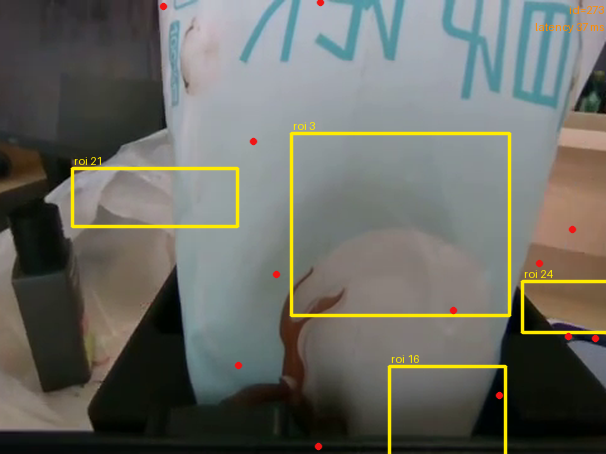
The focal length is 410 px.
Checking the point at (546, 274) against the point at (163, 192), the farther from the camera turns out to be the point at (546, 274).
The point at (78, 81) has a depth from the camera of 44cm.
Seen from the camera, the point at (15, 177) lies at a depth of 69cm.
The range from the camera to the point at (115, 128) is 43cm.
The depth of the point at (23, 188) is 63cm.
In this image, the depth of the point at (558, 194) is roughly 50cm.
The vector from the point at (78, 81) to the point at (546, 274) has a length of 56cm.
